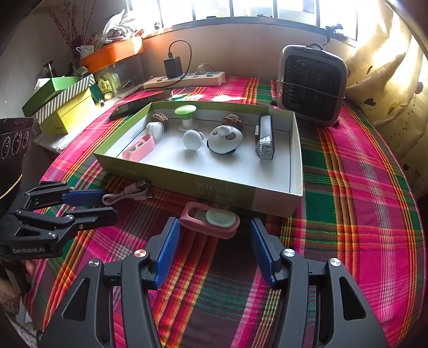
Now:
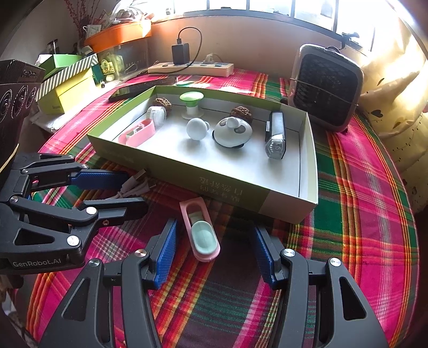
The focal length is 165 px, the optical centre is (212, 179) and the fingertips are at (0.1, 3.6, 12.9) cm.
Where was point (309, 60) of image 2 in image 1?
[291, 61]
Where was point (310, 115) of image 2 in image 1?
[299, 114]
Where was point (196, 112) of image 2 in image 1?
[191, 123]
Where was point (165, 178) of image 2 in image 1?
[166, 187]
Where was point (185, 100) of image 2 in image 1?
[179, 114]
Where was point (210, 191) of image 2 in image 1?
[206, 194]
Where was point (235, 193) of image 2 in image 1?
[227, 193]
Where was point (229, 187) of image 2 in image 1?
[221, 188]
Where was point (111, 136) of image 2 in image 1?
[115, 153]
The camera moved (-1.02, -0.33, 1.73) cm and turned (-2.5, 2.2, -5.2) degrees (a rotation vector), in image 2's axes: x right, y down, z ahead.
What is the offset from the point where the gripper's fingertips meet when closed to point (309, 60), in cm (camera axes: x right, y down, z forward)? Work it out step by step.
Same point in image 1: (291, 61)
Lens distortion: too large to triangulate
Depth ≈ 16.2 cm
Right of the camera ≈ 14.1 cm
Down from the camera ≈ -17.5 cm
Offset = (right, down, depth) - fingertips = (14.1, -17.5, 16.2) - (0.1, 3.6, 12.9) = (14.0, -21.1, 3.3) cm
Would the fingertips close on that exact spot? no
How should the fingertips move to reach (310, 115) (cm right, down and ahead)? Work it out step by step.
Same point in image 1: (299, 114)
Lens distortion: too large to triangulate
Depth ≈ 21.7 cm
Right of the camera ≈ 15.7 cm
Down from the camera ≈ -10.3 cm
Offset = (right, down, depth) - fingertips = (15.7, -10.3, 21.7) - (0.1, 3.6, 12.9) = (15.6, -13.9, 8.8) cm
Would the fingertips close on that exact spot? no
